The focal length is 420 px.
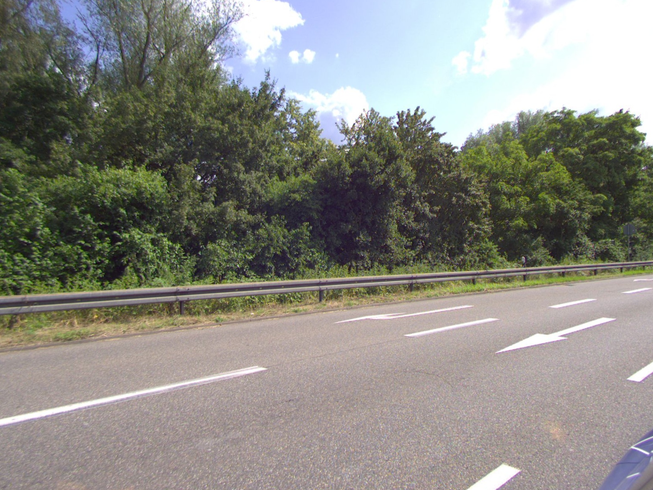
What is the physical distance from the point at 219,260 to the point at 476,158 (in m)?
22.1

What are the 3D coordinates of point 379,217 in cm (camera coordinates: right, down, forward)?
(225, -112, 1775)

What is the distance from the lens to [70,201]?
469 inches

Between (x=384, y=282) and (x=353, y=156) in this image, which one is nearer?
(x=384, y=282)

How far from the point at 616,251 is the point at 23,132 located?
127ft

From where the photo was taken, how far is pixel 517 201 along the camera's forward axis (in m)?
29.4

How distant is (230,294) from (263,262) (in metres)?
4.49

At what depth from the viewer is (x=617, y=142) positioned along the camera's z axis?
3625 centimetres

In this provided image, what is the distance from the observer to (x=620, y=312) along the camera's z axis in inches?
394

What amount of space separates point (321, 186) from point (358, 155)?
209 cm

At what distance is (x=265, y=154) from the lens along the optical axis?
66.7ft

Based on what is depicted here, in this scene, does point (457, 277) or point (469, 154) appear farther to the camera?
point (469, 154)

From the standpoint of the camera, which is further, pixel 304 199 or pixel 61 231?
pixel 304 199

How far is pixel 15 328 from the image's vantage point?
7.29 meters

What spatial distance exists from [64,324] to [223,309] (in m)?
3.45

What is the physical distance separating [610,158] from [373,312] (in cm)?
3522

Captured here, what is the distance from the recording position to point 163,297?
28.1ft

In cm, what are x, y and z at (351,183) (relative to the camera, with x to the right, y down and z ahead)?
(98, -236, 1665)

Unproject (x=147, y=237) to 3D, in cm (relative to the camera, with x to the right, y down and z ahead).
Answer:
(-531, -23, 1213)

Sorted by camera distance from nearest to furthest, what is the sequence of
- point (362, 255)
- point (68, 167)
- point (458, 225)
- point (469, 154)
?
point (68, 167) → point (362, 255) → point (458, 225) → point (469, 154)

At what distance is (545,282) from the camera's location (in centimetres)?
1912

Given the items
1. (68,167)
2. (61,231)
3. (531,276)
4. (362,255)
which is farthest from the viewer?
(531,276)

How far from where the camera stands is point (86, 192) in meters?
11.2
